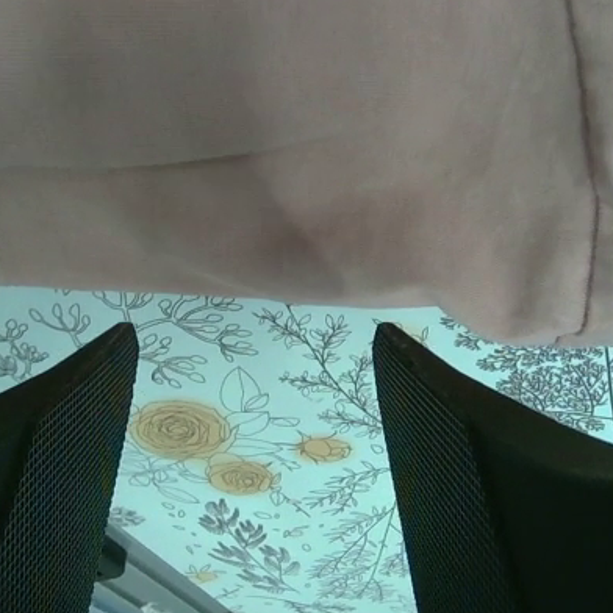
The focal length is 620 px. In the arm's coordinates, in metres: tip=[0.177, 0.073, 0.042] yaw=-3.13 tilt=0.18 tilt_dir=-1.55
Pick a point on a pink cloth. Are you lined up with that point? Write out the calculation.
Pink cloth: at (465, 93)
Going straight down, the gripper lands at: (254, 258)
Offset right in the image ≈ 0.049 m
Offset up in the image ≈ 0.049 m
Image right, in the arm's axes = (cos(yaw), sin(yaw)) = (cos(-3.13), sin(-3.13)) = (-1.000, -0.012)
Image up, in the arm's axes = (-sin(yaw), cos(yaw)) = (0.012, -1.000)
Move = offset right * image right + offset up * image up = 0.049 * (-1.000, -0.012) + 0.049 * (0.012, -1.000) = (-0.048, -0.050) m
New position = tip + move = (0.177, 0.073) + (-0.048, -0.050) = (0.129, 0.023) m
Length of the move = sqrt((-0.048)^2 + (-0.050)^2) = 0.069 m
Lined up (within 0.02 m)? 0.069 >= 0.02, so no
